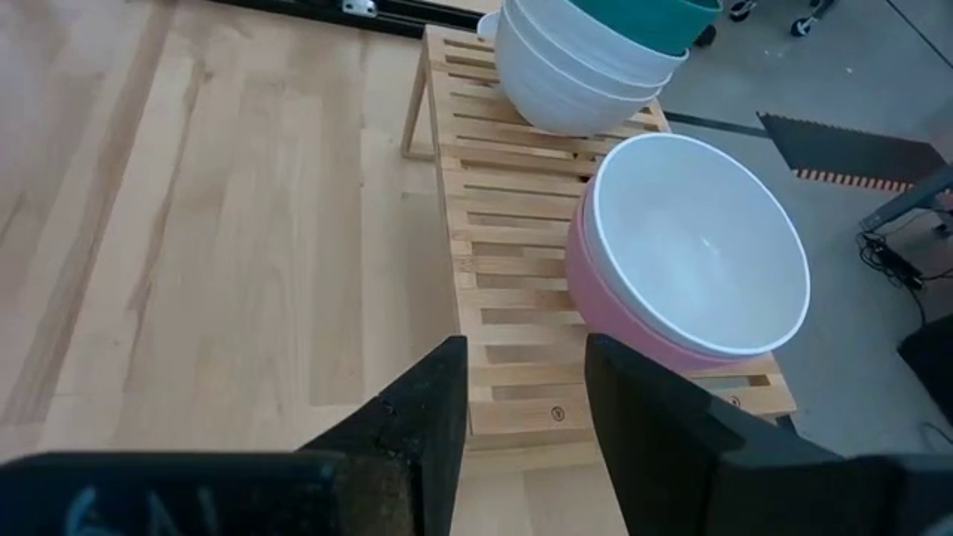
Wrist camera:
Operator: Is less or more of the white bowl at pixel (696, 250) found on the photo's right half than on its left half?
Robot: more
Operator: When adding a border on one side to centre the white bowl at pixel (696, 250), which side is left without a border, right or left?
Robot: left
